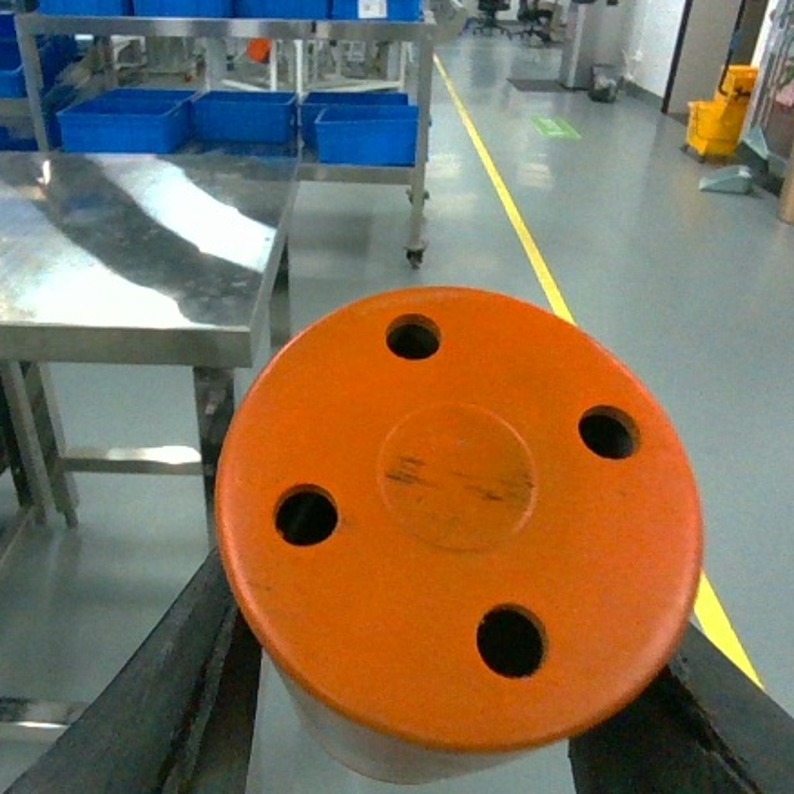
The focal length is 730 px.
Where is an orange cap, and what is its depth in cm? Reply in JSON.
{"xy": [459, 503], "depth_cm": 6.5}
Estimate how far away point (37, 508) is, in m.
1.486
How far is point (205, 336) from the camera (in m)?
0.636
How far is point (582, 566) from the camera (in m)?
0.064
